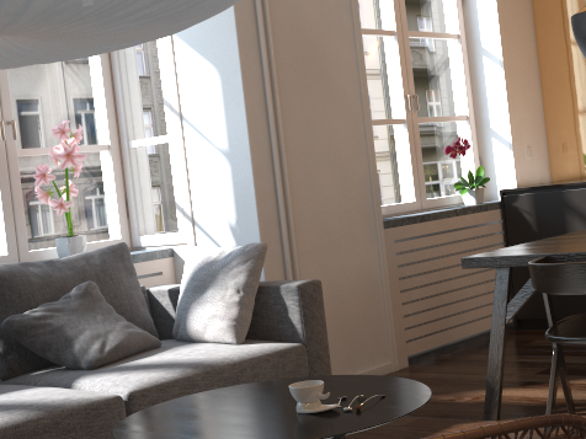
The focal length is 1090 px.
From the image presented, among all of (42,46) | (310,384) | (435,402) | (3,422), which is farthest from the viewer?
(435,402)

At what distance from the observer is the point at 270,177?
5.26m

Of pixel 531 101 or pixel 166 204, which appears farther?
pixel 166 204

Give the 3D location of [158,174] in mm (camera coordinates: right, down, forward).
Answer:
(-7178, -2436, 58290)

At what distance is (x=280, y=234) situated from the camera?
5.29m

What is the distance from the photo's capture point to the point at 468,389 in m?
5.17

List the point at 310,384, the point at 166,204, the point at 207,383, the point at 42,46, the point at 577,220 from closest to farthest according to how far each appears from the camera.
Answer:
1. the point at 42,46
2. the point at 310,384
3. the point at 207,383
4. the point at 577,220
5. the point at 166,204

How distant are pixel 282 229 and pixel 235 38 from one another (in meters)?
0.94

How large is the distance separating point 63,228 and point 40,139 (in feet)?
14.6

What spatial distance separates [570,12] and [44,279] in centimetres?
408

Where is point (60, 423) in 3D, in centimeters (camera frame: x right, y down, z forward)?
(-76, 67, 361)

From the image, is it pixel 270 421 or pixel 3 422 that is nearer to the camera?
pixel 270 421

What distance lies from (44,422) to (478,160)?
4154 millimetres

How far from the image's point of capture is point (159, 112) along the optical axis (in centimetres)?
5838

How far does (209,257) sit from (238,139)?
722mm

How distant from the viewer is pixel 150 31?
260 centimetres

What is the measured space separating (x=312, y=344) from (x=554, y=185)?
8.34ft

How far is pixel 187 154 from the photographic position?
5469 millimetres

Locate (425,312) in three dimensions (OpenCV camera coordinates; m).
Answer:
(0.74, 0.53, 6.11)

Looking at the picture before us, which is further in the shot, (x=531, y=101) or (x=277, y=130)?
(x=531, y=101)

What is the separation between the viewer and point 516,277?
6728 mm

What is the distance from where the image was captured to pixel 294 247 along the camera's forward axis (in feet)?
17.4

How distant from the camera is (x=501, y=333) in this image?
14.7 ft
